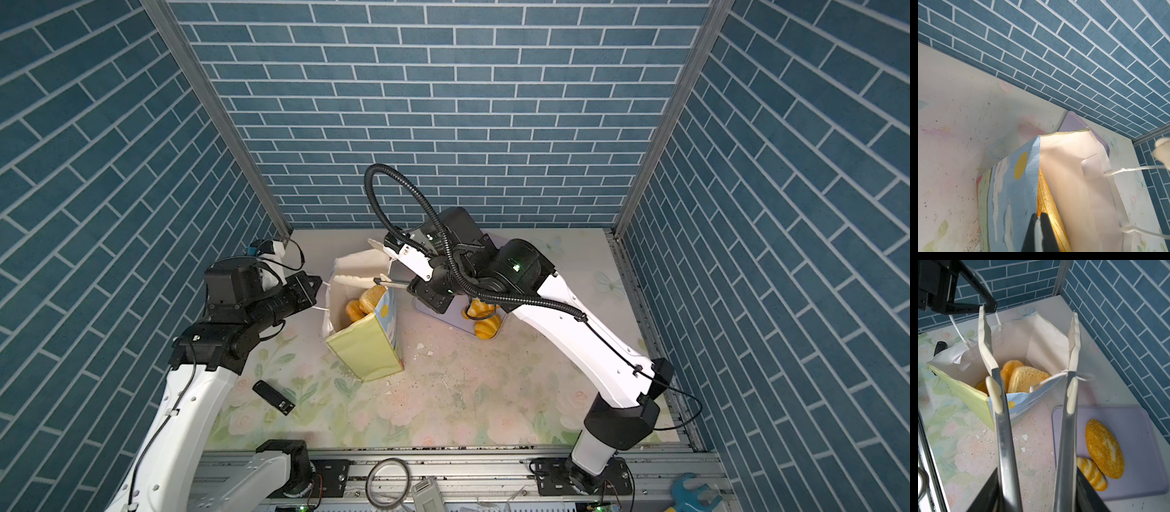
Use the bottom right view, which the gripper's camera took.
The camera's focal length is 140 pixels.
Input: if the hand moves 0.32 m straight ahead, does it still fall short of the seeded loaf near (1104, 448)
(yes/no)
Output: no
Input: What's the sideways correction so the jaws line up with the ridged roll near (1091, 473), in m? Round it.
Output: Probably 0.17 m to the right.
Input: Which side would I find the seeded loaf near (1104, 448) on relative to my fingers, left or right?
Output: Going by the photo, right.
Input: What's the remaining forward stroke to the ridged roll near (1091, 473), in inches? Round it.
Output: Roughly 8 in.
